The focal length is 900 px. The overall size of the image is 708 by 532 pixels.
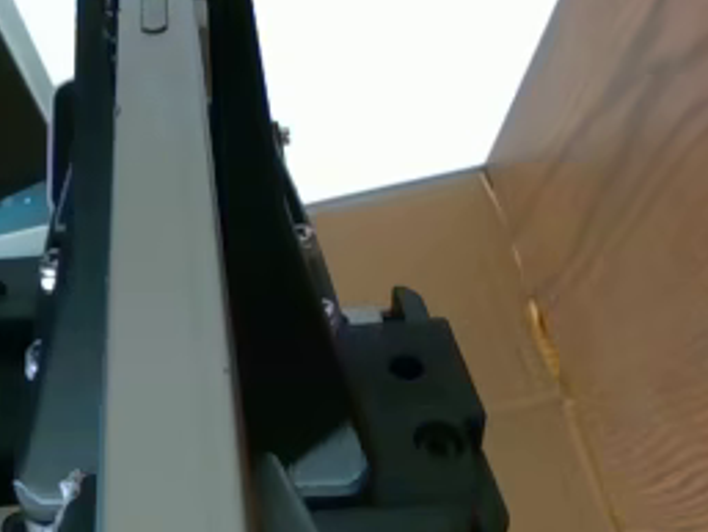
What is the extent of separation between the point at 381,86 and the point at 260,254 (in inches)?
23.64

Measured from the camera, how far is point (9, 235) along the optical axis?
2.737ft

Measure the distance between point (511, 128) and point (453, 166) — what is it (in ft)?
0.291

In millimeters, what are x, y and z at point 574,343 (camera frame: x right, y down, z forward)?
(172, 61, 786)

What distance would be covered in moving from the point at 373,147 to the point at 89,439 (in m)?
0.690

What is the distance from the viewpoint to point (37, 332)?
14.1 centimetres

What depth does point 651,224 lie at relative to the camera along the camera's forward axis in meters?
0.607

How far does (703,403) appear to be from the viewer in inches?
23.68

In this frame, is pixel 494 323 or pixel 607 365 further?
pixel 494 323

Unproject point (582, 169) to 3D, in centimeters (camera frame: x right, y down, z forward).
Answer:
(15.7, -7.0, 68.5)

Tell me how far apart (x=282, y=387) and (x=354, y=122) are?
63.4cm

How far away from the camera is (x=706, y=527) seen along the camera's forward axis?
2.102ft

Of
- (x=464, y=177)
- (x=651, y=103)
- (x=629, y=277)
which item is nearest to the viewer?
(x=651, y=103)

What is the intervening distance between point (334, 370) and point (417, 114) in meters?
0.648

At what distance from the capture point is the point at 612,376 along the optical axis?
0.724 m

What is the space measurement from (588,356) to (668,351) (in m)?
0.133

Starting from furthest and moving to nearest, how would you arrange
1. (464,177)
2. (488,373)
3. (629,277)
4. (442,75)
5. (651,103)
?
1. (464,177)
2. (488,373)
3. (442,75)
4. (629,277)
5. (651,103)

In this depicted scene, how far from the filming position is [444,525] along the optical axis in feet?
0.466

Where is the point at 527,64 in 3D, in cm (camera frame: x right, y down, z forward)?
(13.0, -15.7, 73.0)

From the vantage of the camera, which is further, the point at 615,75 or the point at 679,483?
the point at 679,483

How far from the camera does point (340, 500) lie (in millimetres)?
135

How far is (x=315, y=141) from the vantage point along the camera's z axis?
0.758 metres

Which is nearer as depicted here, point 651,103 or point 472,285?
point 651,103
